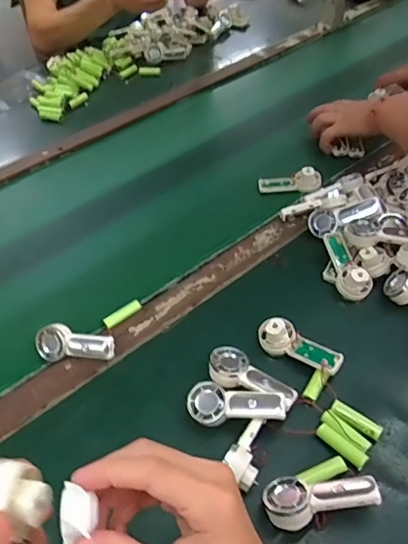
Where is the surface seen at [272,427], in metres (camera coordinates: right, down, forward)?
(0.067, 0.152, 0.481)

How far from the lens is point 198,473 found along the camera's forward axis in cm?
27.4

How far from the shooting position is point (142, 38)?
118.9 centimetres

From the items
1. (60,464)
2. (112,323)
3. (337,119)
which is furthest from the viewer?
(337,119)

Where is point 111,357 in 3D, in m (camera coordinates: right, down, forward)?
(-0.101, 0.094, 0.535)

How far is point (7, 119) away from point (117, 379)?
72.1cm

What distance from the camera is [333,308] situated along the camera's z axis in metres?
0.589

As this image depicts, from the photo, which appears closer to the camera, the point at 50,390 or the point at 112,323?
the point at 50,390

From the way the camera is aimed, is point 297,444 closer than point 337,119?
Yes

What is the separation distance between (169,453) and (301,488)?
0.621 ft

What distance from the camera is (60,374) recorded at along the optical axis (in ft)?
1.781

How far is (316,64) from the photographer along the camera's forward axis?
4.206 feet

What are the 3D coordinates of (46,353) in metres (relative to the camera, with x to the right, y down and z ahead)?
(-0.182, 0.094, 0.559)

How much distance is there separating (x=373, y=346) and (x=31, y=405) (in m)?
0.379

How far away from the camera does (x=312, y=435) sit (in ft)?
1.564

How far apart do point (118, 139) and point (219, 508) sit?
80.6 cm

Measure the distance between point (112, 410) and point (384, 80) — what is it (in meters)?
0.796

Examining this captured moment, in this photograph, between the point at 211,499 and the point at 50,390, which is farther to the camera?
the point at 50,390

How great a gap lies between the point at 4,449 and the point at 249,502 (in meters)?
0.256

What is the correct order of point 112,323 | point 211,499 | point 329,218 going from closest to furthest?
point 211,499 → point 112,323 → point 329,218

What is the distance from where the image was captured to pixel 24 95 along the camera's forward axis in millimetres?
1137

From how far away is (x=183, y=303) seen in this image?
0.606 meters

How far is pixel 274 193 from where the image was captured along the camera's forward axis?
0.751 meters
